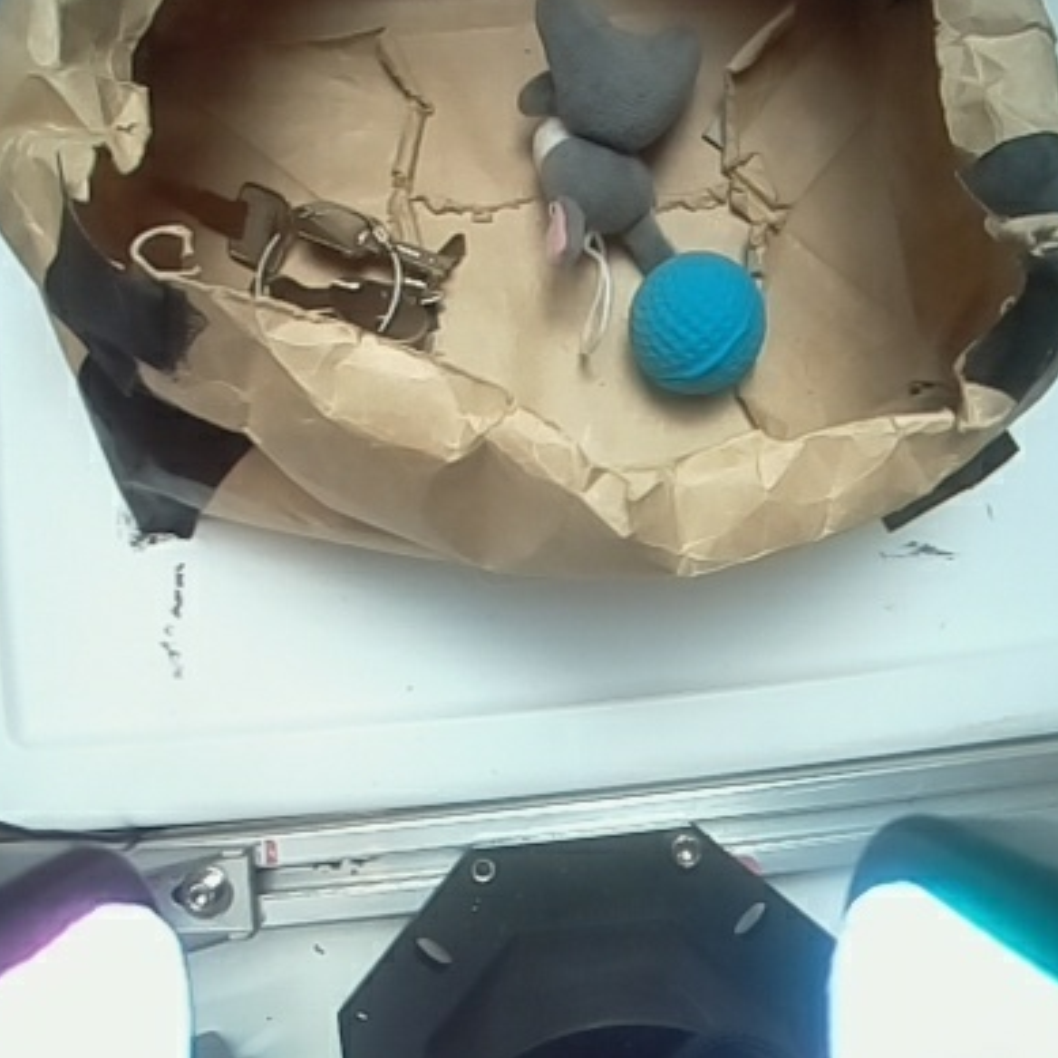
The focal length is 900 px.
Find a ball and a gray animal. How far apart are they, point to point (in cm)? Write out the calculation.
Ball: pixel (700, 327), depth ≈ 25.9 cm
Gray animal: pixel (607, 110), depth ≈ 25.7 cm
Offset in the image plane ≈ 6.9 cm
Depth offset = 25.9 - 25.7 = 0.2 cm
Straight-line distance = √(offset in the image plane² + depth offset²) = √(6.9² + 0.2²) = 6.9 cm
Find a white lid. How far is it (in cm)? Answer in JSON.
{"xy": [550, 654], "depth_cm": 28.8}
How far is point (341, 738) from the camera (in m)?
0.29
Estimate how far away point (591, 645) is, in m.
0.29
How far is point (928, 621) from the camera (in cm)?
28.8
